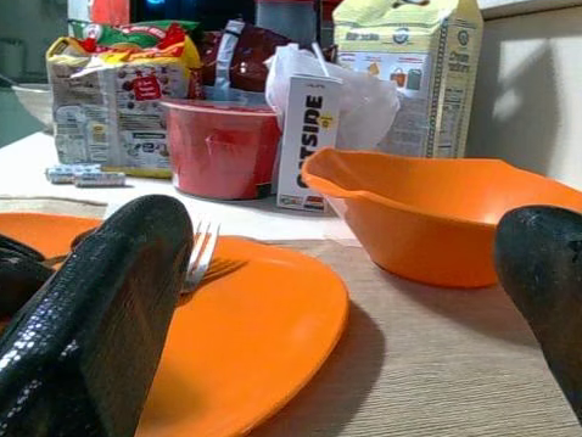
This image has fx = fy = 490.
farther from camera: point (55, 314) or point (354, 347)? Point (354, 347).
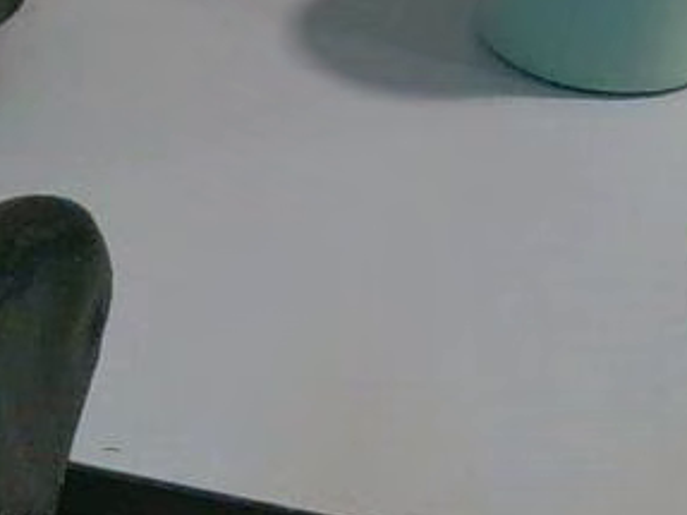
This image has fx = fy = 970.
farther from camera: point (319, 159) or point (515, 281)? Point (319, 159).
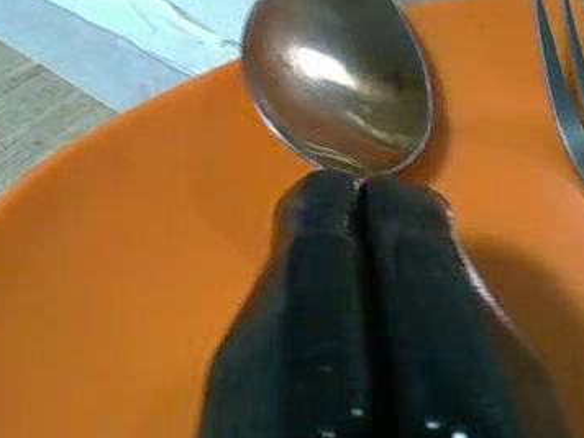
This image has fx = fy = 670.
farther from camera: point (447, 274) or point (438, 163)? Point (438, 163).
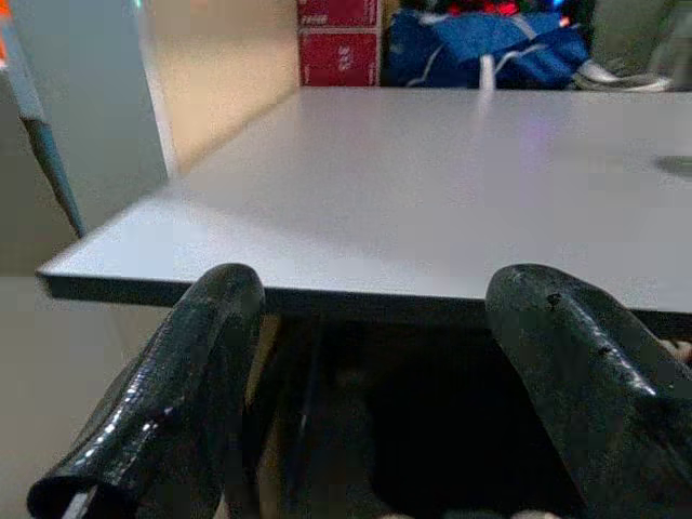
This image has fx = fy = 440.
farther from camera: point (402, 82) or point (64, 54)? Point (402, 82).
